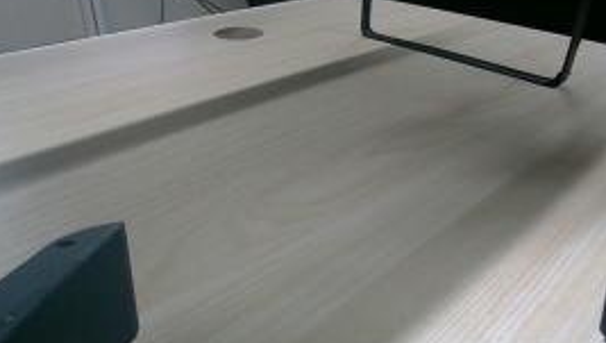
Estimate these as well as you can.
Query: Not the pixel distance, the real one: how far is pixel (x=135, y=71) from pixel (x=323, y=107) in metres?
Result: 0.196 metres.
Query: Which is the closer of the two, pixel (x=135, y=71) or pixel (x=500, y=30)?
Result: Pixel (x=135, y=71).
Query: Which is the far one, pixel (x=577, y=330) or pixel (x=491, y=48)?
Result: Pixel (x=491, y=48).
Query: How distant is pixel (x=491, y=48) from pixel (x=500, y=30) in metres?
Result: 0.090 metres.
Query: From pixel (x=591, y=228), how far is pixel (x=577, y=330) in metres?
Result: 0.086 metres.
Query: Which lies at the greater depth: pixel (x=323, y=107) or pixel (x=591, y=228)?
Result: Pixel (x=323, y=107).
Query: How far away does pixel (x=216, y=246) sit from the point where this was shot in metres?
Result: 0.250 metres.
